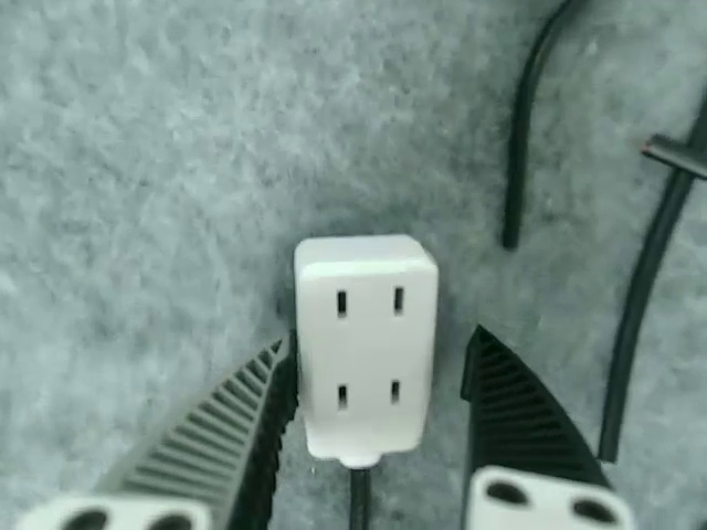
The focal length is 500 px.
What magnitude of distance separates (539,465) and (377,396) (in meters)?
0.039

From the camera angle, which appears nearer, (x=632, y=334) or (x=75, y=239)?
(x=75, y=239)

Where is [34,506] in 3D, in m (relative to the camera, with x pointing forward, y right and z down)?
(0.130, -0.083, 0.063)

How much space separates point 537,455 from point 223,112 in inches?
3.68

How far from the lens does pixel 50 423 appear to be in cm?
12.5

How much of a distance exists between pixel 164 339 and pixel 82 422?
30 millimetres

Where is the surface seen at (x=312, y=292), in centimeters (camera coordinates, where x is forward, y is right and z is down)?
(10.0, -0.8, 0.5)

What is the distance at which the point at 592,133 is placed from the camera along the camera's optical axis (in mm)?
124

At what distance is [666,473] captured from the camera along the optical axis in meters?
0.154

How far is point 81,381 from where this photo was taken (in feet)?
0.406

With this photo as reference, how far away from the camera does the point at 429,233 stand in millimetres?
125

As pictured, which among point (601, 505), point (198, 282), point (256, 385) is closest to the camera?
point (601, 505)

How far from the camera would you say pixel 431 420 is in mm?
139

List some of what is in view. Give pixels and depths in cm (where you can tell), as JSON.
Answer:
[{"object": "white double socket", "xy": [365, 331], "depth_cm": 10.4}, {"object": "black cord", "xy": [358, 499]}]

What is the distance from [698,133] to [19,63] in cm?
15.7

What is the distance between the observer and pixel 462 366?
0.445 ft

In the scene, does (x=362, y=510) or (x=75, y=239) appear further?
(x=362, y=510)

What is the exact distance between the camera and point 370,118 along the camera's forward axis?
116 mm
